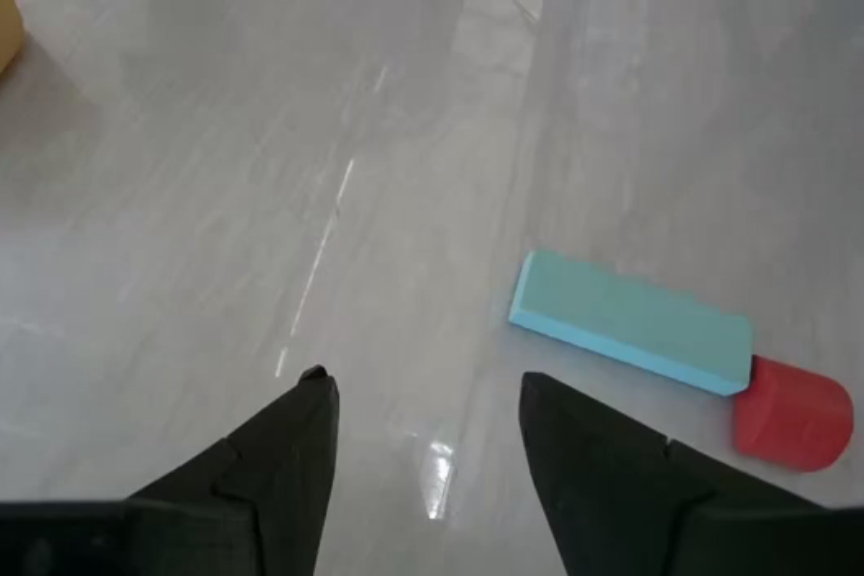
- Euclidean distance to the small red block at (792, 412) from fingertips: 159 millimeters
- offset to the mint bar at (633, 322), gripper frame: right 85 millimeters / down 21 millimeters / forward 90 millimeters
